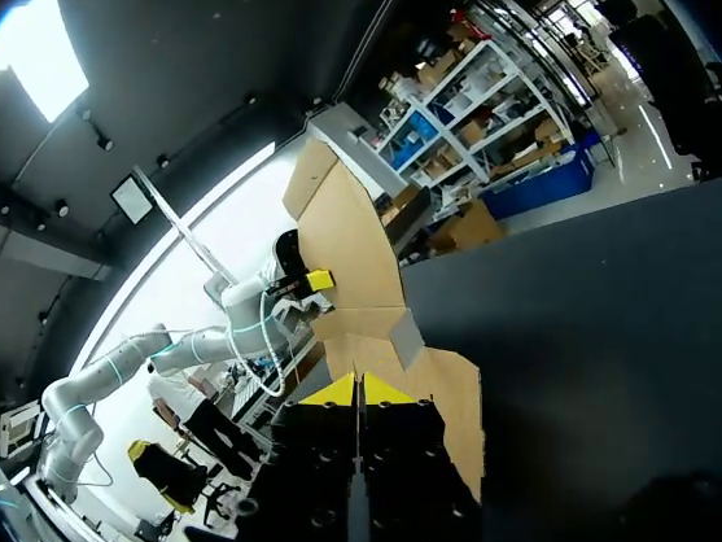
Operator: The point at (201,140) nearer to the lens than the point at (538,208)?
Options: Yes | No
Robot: No
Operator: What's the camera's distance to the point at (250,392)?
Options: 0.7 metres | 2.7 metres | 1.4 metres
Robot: 1.4 metres
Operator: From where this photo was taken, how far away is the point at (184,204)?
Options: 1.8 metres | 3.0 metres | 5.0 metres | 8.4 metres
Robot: 3.0 metres
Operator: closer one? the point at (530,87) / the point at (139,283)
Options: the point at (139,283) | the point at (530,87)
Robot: the point at (530,87)
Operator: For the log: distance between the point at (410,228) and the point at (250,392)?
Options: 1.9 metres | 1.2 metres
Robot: 1.9 metres
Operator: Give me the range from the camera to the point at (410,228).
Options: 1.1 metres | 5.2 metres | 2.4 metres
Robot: 2.4 metres
